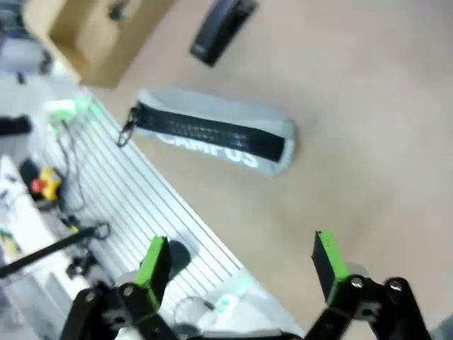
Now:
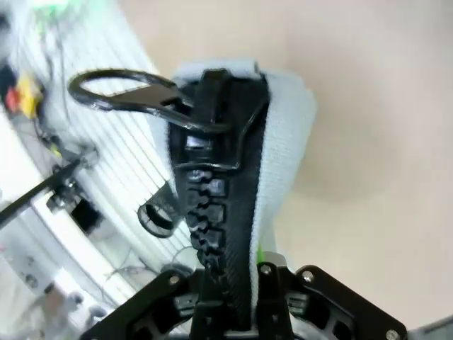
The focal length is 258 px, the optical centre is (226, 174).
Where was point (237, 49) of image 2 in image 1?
hidden
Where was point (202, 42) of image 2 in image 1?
hidden
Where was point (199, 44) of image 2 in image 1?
hidden
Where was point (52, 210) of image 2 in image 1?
[71, 276]
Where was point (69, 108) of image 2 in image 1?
[83, 192]
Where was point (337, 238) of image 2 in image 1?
[288, 253]
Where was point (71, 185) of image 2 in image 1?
[88, 257]
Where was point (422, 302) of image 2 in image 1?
hidden
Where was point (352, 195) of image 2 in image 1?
[286, 213]
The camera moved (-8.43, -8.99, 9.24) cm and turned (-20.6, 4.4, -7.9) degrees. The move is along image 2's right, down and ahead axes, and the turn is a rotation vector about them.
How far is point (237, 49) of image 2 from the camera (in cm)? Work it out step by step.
Same point in image 1: hidden, so can't triangulate
Depth ≈ 23.7 cm
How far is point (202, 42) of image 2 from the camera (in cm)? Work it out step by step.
Same point in image 1: hidden, so can't triangulate
Depth ≈ 24.4 cm
